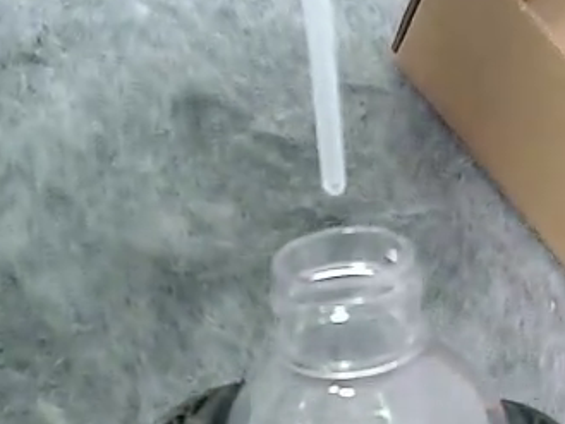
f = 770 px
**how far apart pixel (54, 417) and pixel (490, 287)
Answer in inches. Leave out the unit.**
4.5

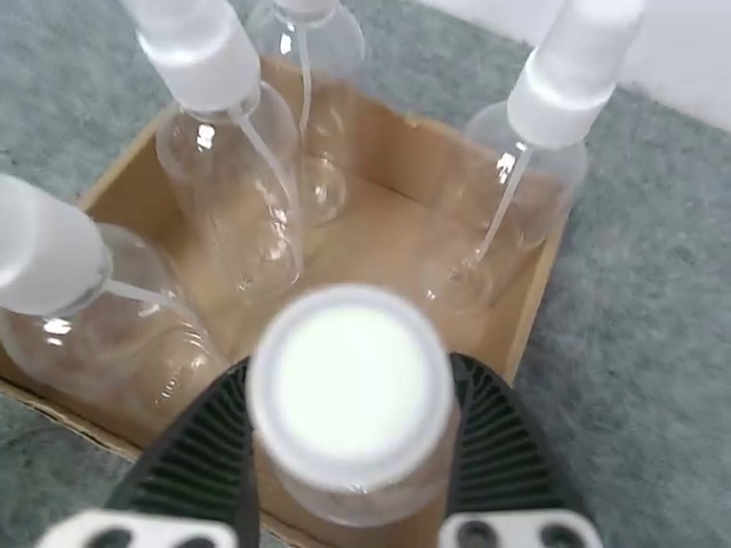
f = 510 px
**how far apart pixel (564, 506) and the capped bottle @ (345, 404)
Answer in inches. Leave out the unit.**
1.7

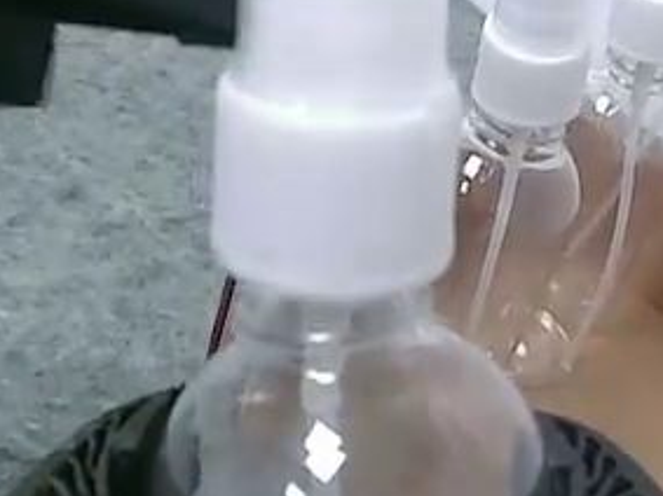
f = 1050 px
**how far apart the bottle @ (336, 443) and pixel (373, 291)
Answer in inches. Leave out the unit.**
0.7

